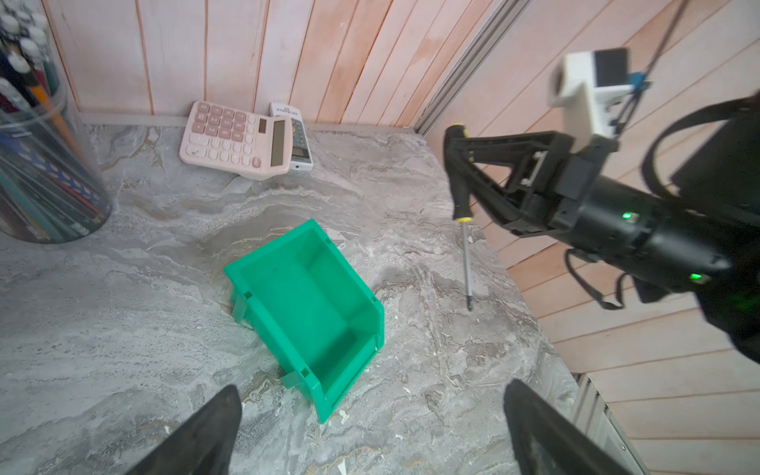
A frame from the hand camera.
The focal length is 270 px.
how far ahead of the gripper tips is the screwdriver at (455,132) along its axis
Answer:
Along the gripper's pointing direction, the screwdriver at (455,132) lies ahead of the fingertips by 179 mm.
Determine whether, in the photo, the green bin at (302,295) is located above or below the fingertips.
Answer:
The green bin at (302,295) appears above the fingertips in the photo.
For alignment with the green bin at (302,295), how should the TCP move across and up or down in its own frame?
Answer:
The sideways and vertical offset from the gripper's axis to the green bin at (302,295) is 96 mm left and 132 mm down.
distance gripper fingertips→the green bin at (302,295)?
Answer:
The gap from the gripper tips to the green bin at (302,295) is around 276 mm.
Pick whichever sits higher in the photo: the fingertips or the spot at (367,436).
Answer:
The fingertips are higher in the photo.
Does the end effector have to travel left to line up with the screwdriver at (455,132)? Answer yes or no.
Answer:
No.
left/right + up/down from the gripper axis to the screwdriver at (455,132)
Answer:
Aligning the claw with the screwdriver at (455,132) in the tool frame takes 69 mm right and 63 mm up.
